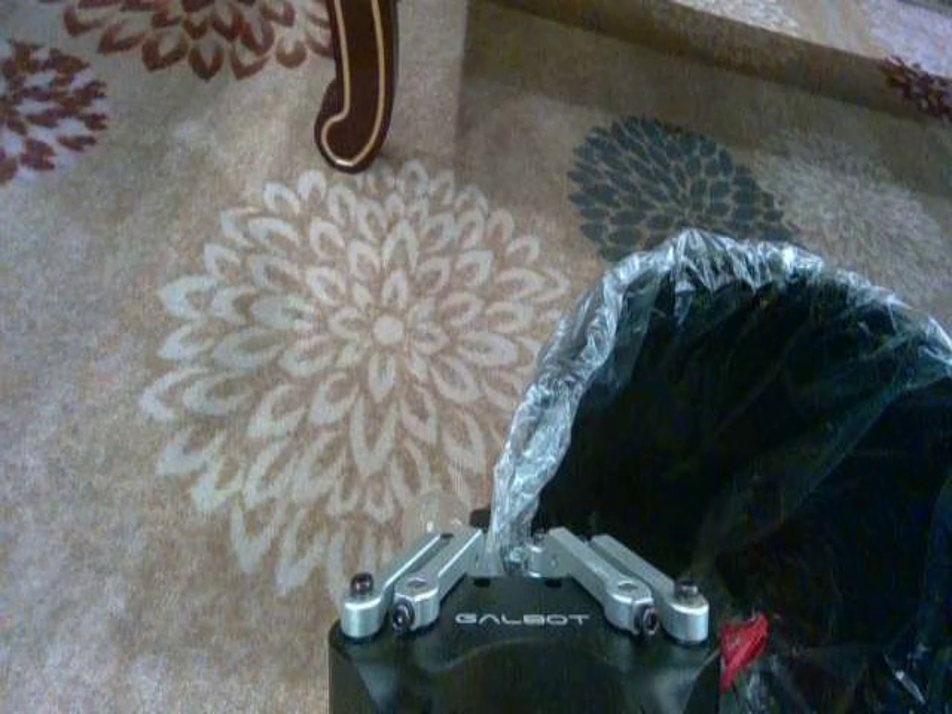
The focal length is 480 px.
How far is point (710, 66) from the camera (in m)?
0.937
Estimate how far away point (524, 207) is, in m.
0.639
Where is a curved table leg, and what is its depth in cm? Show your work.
Position in the image: (357, 84)
Edge pixels: (333, 82), (394, 88)
Span in pixels = √((394 − 333)² + (88 − 82)²) = 61 px
Real span ≈ 6.8 cm
Depth = focal length × real span / span in pixels = 480 × 6.8 / 61 = 53.5 cm
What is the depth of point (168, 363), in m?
0.442
